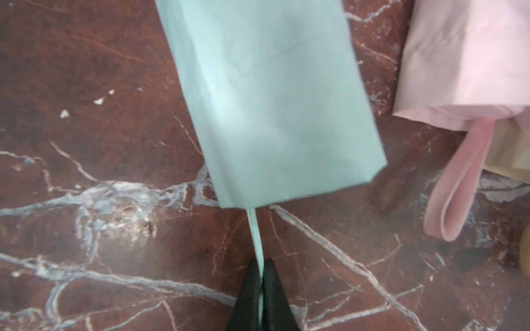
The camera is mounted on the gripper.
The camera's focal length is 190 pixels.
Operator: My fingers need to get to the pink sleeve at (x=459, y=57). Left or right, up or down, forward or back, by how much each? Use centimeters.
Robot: 8 centimetres to the right, 9 centimetres up, 3 centimetres forward
